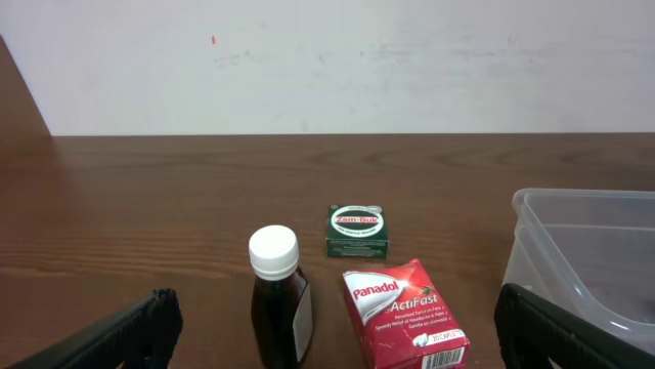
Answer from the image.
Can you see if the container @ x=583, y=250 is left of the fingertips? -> No.
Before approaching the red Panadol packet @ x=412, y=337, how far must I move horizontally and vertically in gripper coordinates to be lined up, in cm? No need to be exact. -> 6cm to the right and 12cm down.
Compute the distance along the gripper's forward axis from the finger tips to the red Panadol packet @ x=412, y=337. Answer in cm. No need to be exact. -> 9cm.
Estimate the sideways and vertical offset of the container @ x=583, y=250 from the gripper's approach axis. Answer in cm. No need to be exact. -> 21cm to the right and 10cm down.
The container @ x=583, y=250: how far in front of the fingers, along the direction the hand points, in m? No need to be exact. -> 0.15m.
